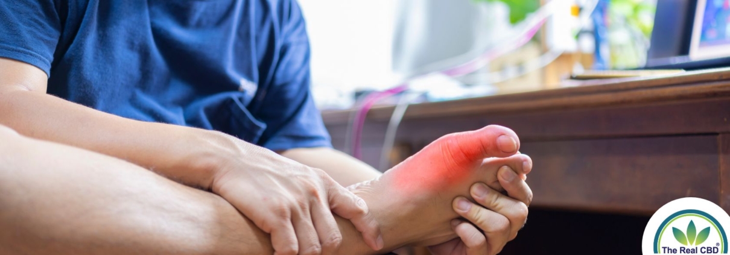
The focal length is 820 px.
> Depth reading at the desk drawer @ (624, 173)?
1.46 m
